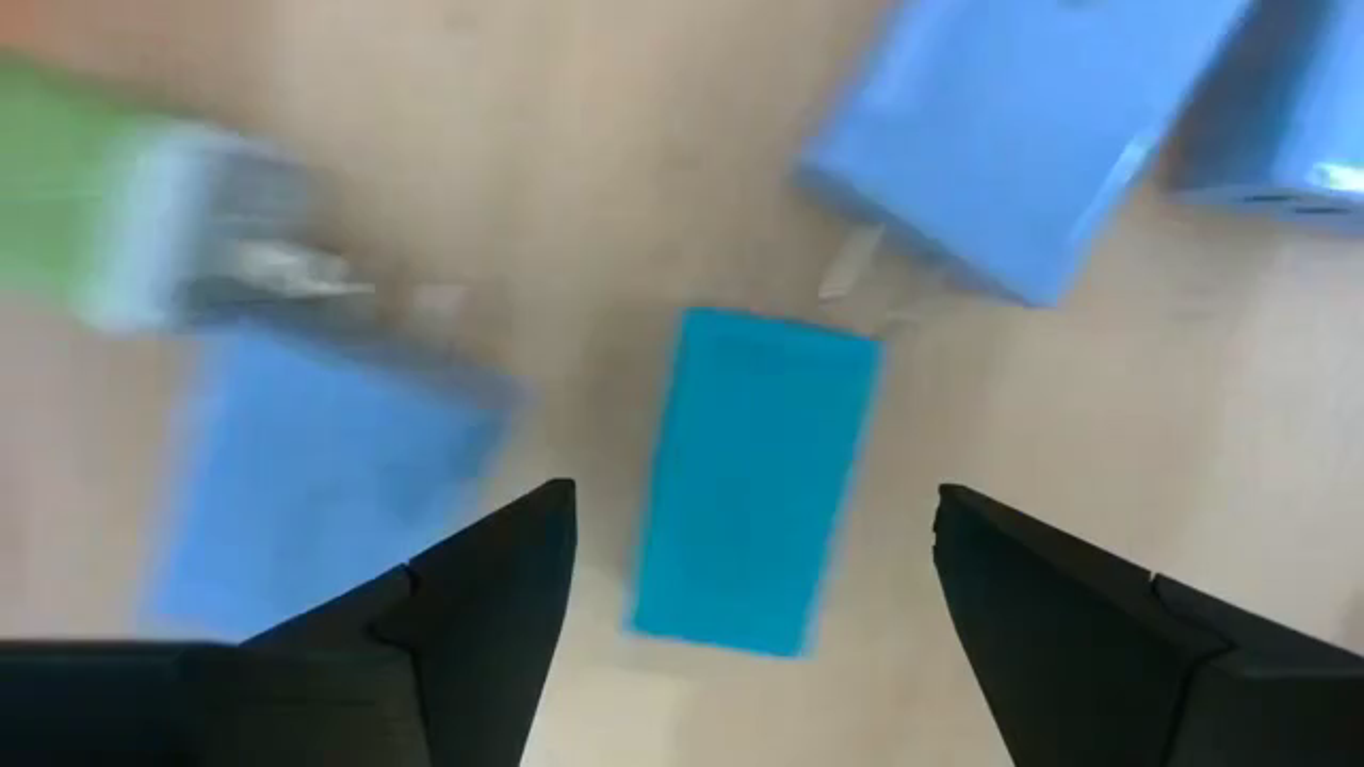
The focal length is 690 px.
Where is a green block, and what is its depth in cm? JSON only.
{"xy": [77, 203], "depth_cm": 9.3}
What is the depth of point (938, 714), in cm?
15.1
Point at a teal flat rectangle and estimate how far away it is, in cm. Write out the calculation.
Pixel: (751, 480)
Opposite edges: (721, 645), (784, 321)
Apparent size = √((784 − 721)² + (645 − 321)²) = 330 px
Physical size ≈ 5.9 cm
Distance from the camera = focal length × physical size / apparent size = 690 × 5.9 / 330 = 12.3 cm
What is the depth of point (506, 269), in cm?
12.9
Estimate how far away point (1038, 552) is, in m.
0.08
